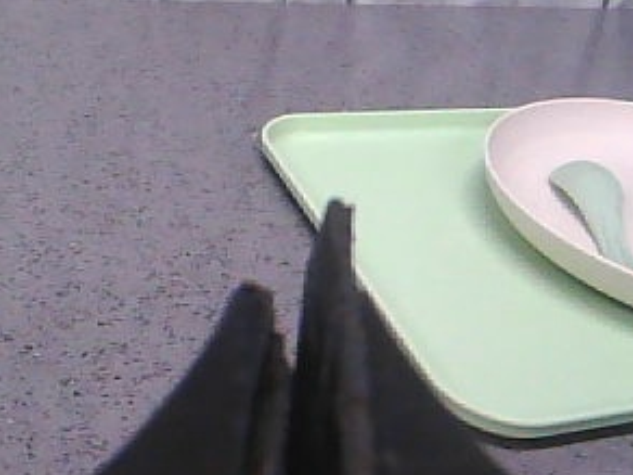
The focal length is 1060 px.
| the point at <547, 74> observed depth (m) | 0.77 |
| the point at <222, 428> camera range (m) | 0.09 |
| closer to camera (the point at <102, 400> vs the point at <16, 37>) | point at <102, 400> |
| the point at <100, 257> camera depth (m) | 0.48 |
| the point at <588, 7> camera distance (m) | 0.95 |
